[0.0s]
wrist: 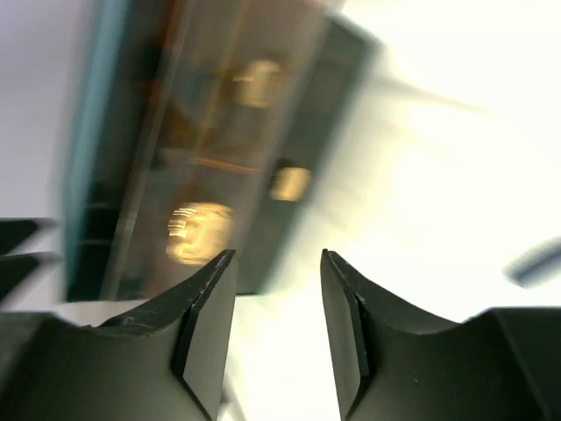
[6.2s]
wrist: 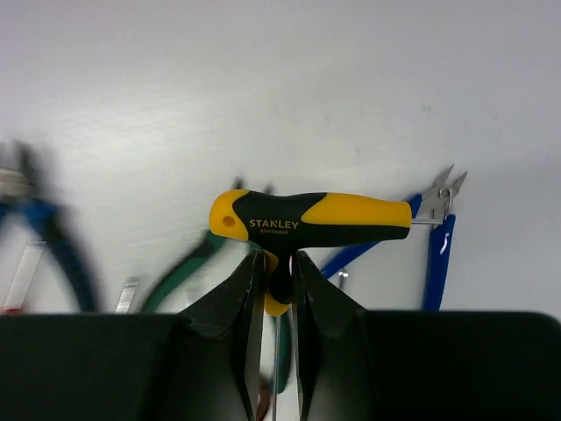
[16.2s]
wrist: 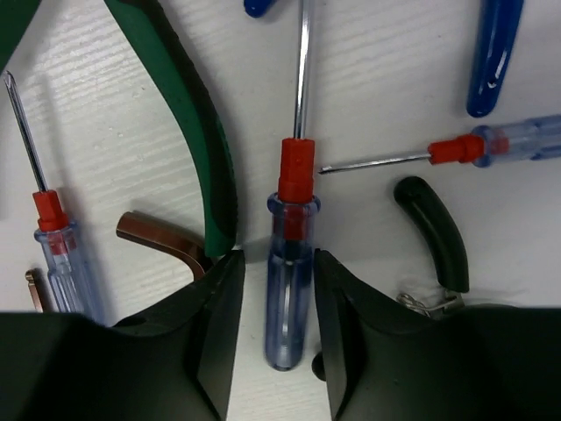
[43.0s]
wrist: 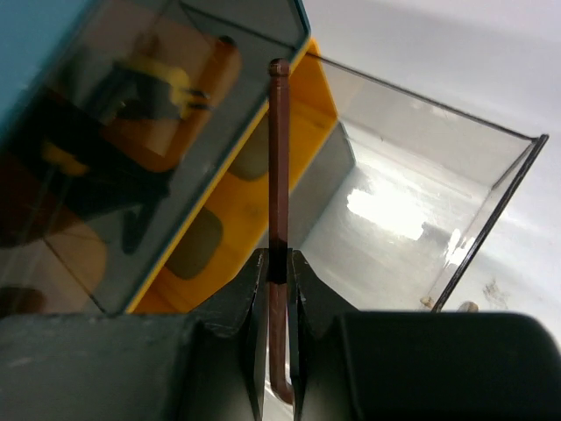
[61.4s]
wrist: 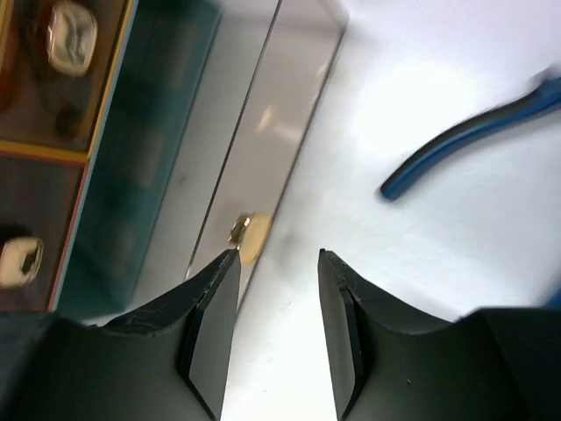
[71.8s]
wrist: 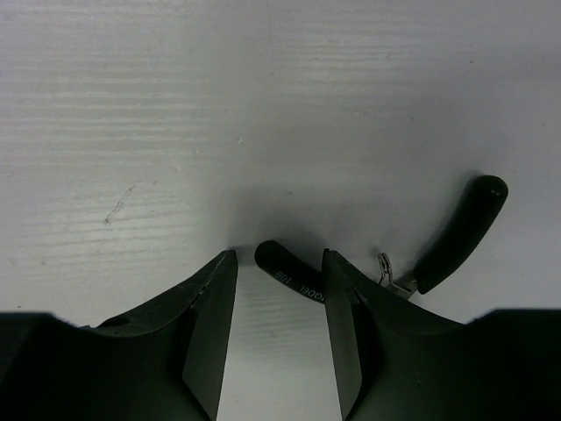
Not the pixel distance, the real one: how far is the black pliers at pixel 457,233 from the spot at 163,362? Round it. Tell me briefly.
The distance is about 5 inches.
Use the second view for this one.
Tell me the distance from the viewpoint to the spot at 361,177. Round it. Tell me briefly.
Somewhere near 9 inches.
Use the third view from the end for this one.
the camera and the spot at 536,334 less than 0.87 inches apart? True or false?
False.
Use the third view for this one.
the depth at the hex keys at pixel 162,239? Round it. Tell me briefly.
Roughly 5 inches.
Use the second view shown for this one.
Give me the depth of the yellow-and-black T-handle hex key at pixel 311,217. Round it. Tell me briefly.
Estimated at 5 inches.
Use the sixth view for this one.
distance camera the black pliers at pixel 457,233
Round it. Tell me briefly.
Maybe 6 inches.
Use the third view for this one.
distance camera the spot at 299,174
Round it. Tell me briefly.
Roughly 5 inches.
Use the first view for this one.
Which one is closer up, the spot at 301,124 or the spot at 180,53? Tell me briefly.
The spot at 180,53, I think.
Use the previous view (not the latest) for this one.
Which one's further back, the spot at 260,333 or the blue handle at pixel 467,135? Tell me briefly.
the spot at 260,333
